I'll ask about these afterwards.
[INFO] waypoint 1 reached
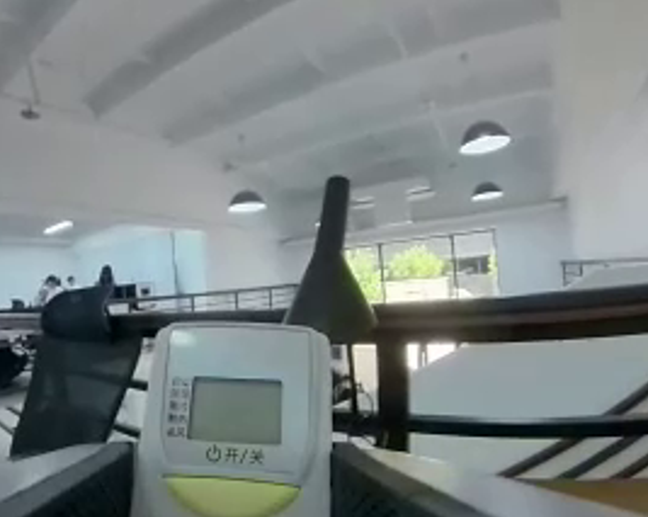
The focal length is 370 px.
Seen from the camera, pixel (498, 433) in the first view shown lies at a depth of 0.6 m.
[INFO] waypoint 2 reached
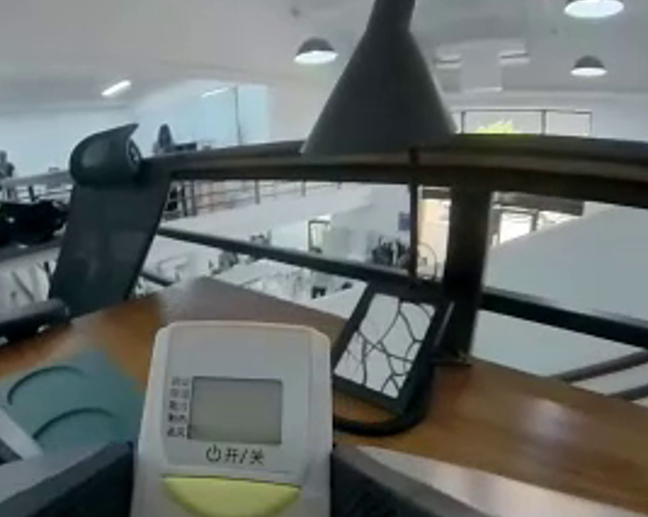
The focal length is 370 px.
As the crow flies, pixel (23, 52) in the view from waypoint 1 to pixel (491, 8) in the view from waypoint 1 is 4.7 m.
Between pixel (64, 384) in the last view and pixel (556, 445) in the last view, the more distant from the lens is pixel (556, 445) in the last view.
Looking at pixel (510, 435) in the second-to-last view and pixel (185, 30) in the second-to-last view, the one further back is pixel (185, 30) in the second-to-last view.
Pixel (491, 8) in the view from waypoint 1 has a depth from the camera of 3.4 m.
